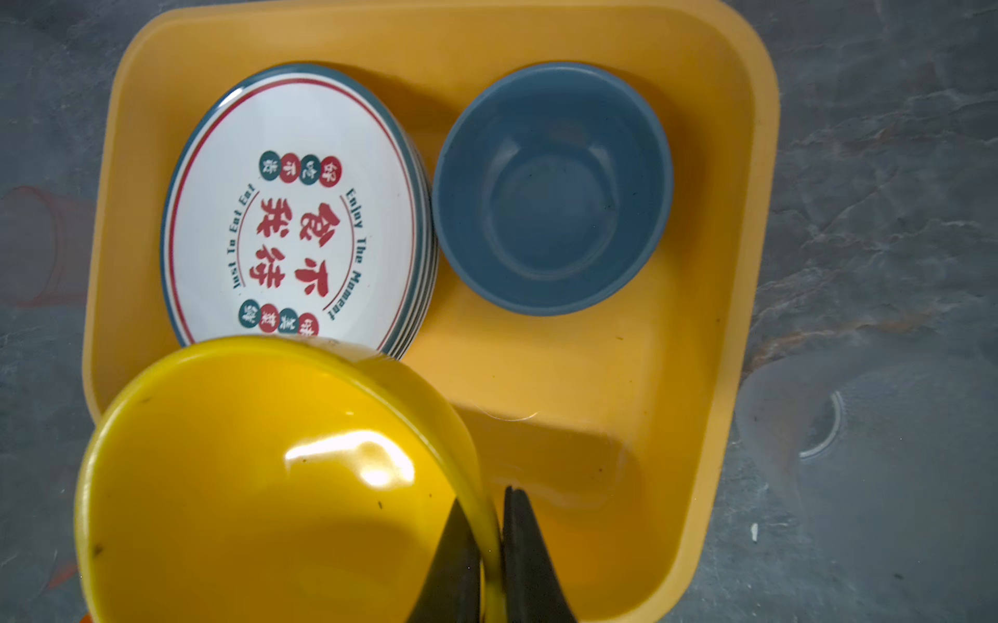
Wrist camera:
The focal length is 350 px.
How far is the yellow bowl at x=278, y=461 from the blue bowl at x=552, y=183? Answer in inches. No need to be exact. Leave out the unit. 7
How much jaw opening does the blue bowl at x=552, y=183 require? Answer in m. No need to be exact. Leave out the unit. 0.11
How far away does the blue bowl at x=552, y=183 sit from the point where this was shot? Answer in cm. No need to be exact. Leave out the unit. 20
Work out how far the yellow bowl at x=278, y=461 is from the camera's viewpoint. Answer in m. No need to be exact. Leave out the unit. 0.12
